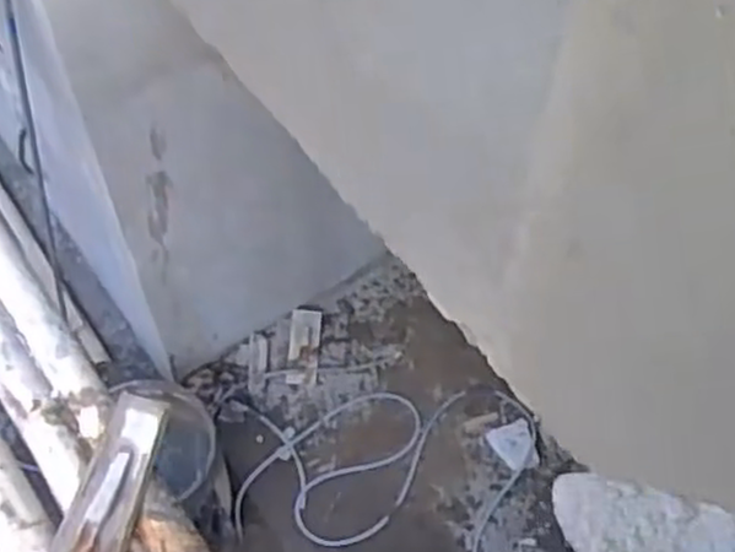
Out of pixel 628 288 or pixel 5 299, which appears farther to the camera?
pixel 5 299

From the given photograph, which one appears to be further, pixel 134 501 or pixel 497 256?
pixel 134 501

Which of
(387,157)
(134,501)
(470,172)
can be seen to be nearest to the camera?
(470,172)

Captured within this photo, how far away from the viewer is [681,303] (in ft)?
2.575

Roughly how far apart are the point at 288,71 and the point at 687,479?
2.212 feet

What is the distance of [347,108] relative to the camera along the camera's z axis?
3.613ft

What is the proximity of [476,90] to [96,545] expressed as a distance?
929 mm

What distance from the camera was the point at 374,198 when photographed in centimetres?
119.1

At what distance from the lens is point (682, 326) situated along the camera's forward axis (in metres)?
0.798

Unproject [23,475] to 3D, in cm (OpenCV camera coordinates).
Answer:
(-55.6, 32.3, 146.0)

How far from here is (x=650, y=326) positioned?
0.840 meters

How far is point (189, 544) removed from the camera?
1.468m

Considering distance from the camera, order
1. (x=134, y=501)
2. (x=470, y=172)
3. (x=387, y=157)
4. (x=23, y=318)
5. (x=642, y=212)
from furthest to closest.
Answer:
(x=23, y=318), (x=134, y=501), (x=387, y=157), (x=470, y=172), (x=642, y=212)

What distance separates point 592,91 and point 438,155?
0.926ft

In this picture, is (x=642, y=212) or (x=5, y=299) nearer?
(x=642, y=212)

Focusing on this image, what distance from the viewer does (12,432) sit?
150.9 cm

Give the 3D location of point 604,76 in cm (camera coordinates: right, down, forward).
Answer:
(18.1, -15.3, 71.4)

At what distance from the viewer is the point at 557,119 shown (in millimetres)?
791

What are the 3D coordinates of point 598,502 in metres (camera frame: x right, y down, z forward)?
(0.128, 0.126, 0.511)

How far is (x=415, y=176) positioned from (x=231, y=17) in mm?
382

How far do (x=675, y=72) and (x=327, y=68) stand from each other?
507 millimetres

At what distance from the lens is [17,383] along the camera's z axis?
156.4 centimetres

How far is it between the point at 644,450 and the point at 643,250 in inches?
9.61
